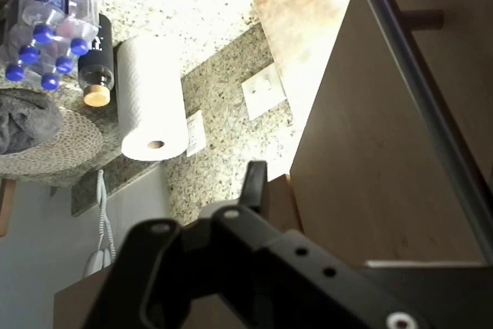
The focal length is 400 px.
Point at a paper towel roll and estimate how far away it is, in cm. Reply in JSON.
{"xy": [149, 86], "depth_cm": 98.8}
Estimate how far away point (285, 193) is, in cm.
54.2
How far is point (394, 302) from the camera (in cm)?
7.5
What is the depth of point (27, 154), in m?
1.152
